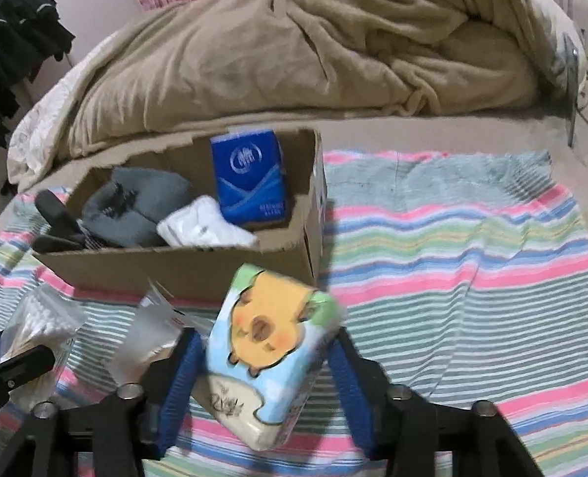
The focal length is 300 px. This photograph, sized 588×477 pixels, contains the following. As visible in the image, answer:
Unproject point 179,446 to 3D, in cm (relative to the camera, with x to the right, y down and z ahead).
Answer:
(-7.8, 14.8, 16.8)

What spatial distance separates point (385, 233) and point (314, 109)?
28.8 centimetres

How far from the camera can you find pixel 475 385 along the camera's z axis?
152mm

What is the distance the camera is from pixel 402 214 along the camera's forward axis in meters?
0.256

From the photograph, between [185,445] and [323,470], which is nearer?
[323,470]

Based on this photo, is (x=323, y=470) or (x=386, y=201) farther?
(x=386, y=201)

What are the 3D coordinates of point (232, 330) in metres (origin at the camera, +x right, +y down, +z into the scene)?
(-0.024, 0.036, 0.113)

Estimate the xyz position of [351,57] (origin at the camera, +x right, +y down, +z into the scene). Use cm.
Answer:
(8.6, -25.5, 36.8)

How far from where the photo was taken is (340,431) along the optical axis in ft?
0.487

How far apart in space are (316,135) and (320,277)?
0.348 ft

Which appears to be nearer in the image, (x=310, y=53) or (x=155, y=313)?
(x=155, y=313)

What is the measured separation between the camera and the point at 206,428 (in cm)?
17.0

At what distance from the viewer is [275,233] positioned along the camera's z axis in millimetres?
246

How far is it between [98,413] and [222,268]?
118 mm

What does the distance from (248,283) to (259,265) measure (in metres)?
0.042

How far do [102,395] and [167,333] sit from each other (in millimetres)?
110

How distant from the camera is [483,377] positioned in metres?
0.154

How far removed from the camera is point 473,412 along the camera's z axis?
65 mm

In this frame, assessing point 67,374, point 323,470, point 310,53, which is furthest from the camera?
point 310,53

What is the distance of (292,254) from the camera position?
156 millimetres

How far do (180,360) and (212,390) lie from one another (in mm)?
27

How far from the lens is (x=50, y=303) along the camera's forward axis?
6.17 inches

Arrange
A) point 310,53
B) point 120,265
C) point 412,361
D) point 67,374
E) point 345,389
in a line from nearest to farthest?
point 345,389
point 412,361
point 120,265
point 67,374
point 310,53
